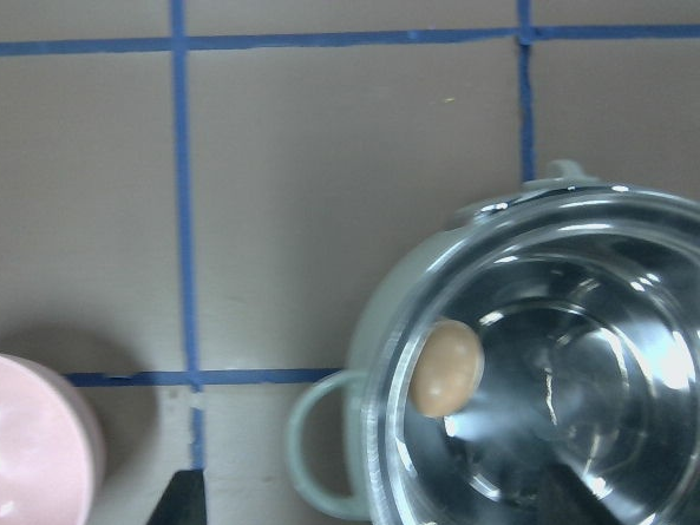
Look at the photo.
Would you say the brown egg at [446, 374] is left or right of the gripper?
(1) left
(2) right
(2)
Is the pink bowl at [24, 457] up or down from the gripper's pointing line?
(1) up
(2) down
(2)
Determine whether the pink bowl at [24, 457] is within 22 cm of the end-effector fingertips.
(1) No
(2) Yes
(1)
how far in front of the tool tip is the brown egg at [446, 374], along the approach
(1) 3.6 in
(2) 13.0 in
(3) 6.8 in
(3)
